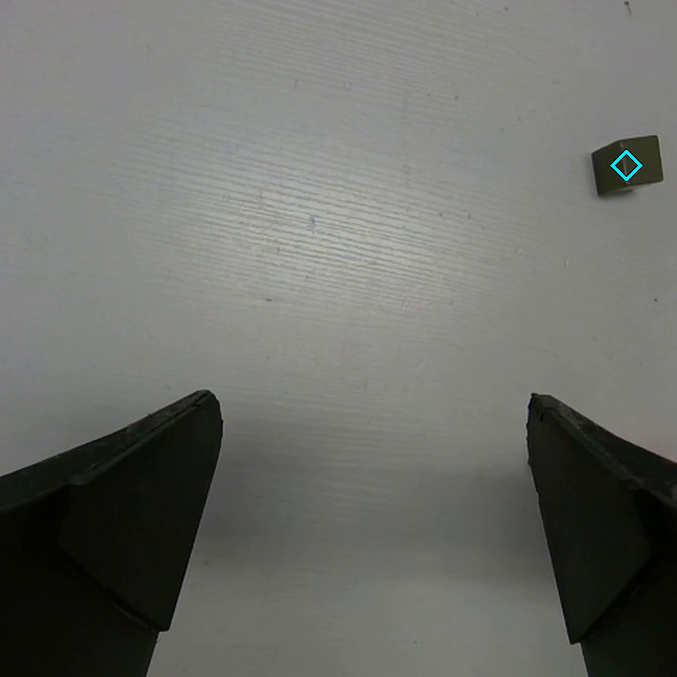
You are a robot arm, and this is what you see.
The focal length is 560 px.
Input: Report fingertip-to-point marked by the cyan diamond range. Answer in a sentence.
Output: From the fingertips, the distance to the point marked by the cyan diamond comes to 10.7 in.
